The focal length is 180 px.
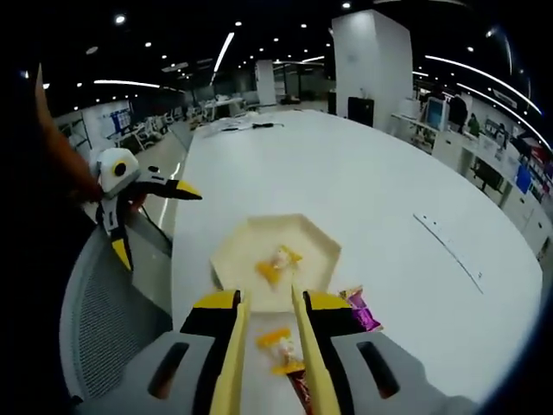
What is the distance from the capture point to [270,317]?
0.787 ft

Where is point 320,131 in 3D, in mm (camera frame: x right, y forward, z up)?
(271, 955, 457)

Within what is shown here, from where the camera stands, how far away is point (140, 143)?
13.915 feet

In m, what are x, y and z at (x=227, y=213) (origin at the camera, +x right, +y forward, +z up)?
(-0.111, 0.442, -0.004)

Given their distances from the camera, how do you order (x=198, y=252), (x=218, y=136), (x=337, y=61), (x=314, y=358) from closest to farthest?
(x=314, y=358) → (x=198, y=252) → (x=218, y=136) → (x=337, y=61)

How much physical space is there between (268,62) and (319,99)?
208.6 cm

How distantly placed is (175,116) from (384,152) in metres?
6.194

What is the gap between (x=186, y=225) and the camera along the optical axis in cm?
41.9

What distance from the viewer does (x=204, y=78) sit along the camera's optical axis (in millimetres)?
4375

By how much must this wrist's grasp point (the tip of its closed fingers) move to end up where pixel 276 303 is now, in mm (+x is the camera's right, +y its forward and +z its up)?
(-5, 124, -84)

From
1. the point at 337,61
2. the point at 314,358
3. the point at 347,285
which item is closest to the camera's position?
the point at 314,358

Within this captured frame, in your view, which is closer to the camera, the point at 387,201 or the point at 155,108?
the point at 387,201

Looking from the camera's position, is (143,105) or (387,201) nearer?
(387,201)

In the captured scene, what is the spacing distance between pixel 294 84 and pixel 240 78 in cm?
174.2

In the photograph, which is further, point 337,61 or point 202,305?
point 337,61

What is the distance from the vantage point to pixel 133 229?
12.24 inches

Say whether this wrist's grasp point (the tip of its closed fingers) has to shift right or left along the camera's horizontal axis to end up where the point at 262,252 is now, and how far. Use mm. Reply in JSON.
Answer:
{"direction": "left", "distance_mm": 31}

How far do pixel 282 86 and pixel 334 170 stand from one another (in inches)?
233.76

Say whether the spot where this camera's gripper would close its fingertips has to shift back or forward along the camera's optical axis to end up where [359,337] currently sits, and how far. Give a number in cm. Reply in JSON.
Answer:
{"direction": "back", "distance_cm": 7.1}

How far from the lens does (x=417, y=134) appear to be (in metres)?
1.947

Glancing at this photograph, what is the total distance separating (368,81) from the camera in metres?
1.939

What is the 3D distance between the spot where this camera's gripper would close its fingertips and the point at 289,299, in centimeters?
15.1

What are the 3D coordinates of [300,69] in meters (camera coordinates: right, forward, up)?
(0.873, 4.496, 4.526)

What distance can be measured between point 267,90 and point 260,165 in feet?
18.979

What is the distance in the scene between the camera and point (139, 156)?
162.79 inches

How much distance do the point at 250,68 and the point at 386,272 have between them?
251.26 inches

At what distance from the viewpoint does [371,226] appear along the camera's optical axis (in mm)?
364
